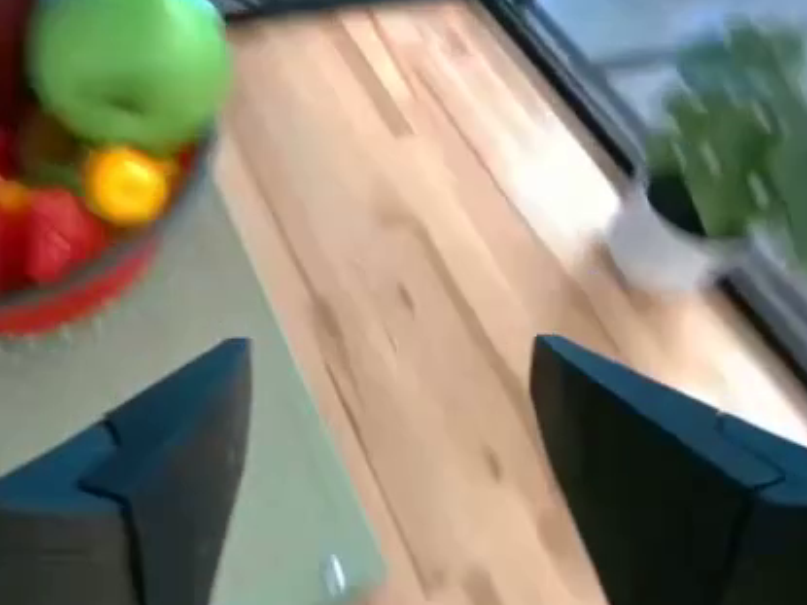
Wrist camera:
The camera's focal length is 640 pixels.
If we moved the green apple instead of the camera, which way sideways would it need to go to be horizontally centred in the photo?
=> right
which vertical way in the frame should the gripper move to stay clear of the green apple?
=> down
